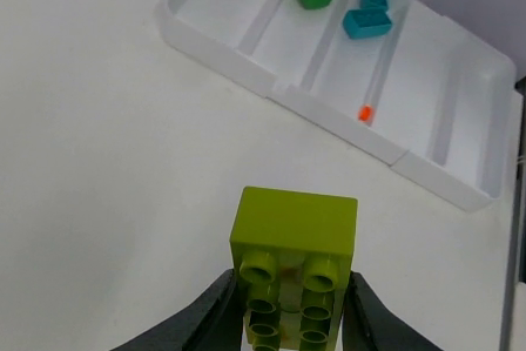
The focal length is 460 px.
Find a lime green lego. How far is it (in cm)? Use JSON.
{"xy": [291, 237], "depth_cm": 11.5}
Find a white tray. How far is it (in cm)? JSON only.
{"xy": [437, 87], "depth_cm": 64.7}
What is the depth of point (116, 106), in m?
0.444
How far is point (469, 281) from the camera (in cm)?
54.2
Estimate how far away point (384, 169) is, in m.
0.555
